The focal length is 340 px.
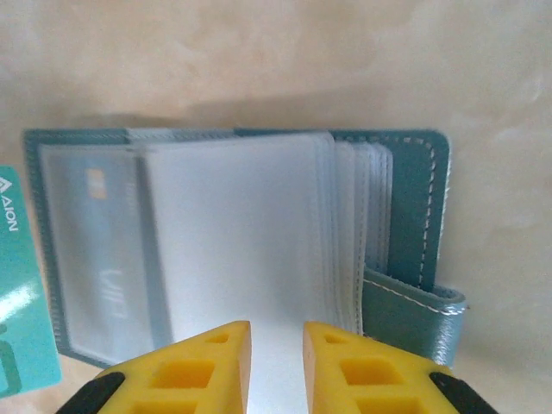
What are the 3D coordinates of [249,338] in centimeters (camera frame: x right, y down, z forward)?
(-0.7, 3.5, 9.2)

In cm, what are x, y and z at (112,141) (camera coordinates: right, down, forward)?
(-5.8, -2.5, 11.9)

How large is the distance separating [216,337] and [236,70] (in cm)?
7.6

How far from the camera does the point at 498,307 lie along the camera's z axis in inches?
3.41

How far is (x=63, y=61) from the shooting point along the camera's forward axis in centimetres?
13.2

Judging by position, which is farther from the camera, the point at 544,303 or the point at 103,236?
the point at 103,236

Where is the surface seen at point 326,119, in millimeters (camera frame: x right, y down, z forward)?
(14, -26, 95)

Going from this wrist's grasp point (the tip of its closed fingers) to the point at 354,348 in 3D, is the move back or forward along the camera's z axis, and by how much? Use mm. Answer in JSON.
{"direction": "back", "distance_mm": 20}

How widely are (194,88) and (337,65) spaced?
0.047m

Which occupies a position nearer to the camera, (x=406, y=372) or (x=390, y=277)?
(x=406, y=372)

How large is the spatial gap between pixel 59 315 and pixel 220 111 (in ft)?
0.396

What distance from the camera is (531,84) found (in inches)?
2.95

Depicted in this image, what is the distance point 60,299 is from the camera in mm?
149

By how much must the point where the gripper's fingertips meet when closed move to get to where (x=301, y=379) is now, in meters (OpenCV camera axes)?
(0.007, 0.015, 0.007)

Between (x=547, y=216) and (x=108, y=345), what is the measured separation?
0.157m

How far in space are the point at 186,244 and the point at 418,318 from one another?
0.223 ft

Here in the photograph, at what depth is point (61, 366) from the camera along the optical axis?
178 mm

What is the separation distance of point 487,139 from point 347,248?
1.68 inches

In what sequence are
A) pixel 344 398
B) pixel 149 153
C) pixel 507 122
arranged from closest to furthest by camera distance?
pixel 344 398 < pixel 507 122 < pixel 149 153

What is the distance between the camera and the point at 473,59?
0.257 ft

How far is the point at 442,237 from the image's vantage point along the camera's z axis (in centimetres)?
8.9

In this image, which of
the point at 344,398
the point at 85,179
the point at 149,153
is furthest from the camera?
the point at 85,179

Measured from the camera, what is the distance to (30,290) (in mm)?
127

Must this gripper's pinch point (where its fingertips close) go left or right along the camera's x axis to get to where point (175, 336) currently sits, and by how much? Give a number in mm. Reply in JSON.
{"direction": "left", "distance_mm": 36}

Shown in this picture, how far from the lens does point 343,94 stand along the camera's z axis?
9.2cm

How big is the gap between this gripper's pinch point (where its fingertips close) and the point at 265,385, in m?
0.025

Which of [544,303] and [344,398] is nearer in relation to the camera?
[344,398]
